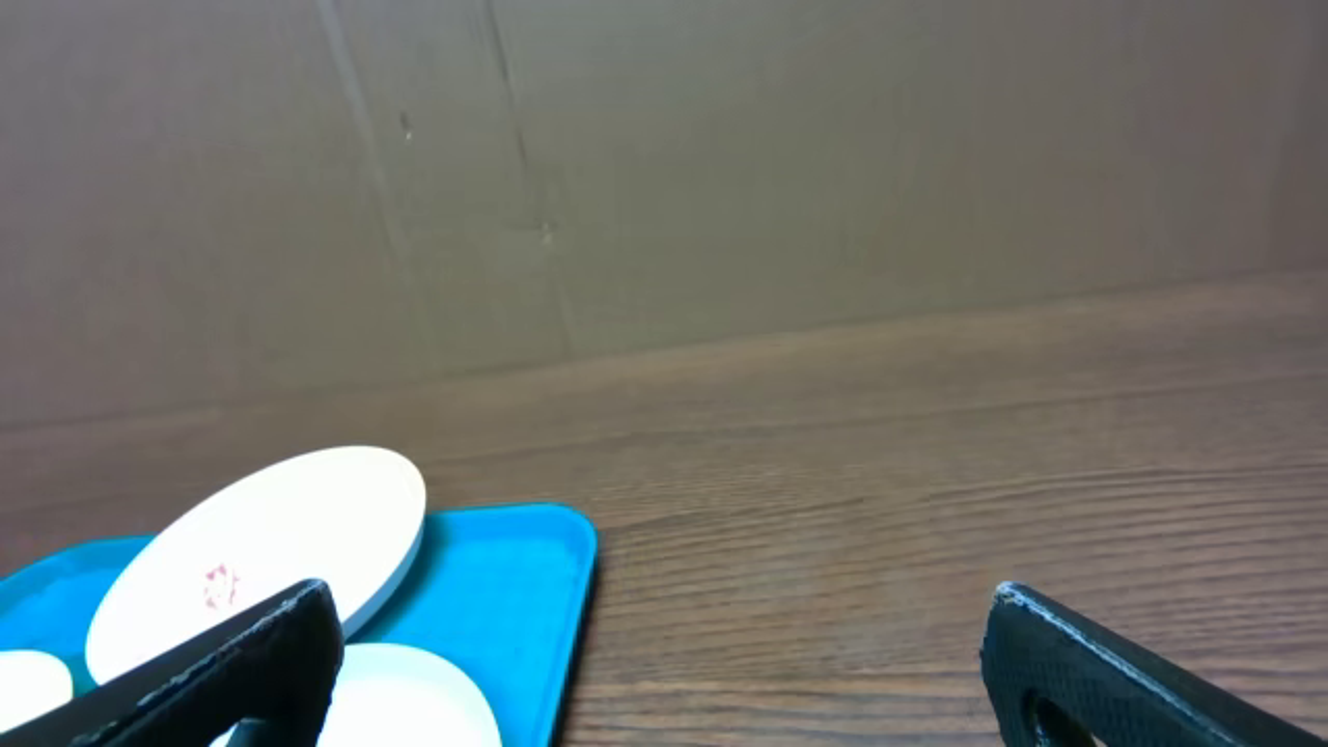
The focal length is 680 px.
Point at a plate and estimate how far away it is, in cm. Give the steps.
Location: (320, 519)
Edge pixels: (114, 584), (420, 527)
Size in the image = sqrt((420 - 114)**2 + (584 - 527)**2) = 311 px
Actual size ~ 18.6 cm
Distance = focal length * actual size / size in the image = 680 * 18.6 / 311 = 40.7 cm
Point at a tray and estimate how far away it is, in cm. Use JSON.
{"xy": [486, 604], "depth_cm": 36.3}
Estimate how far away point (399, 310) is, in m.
0.651
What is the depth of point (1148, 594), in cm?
29.8
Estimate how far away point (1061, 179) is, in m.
0.538
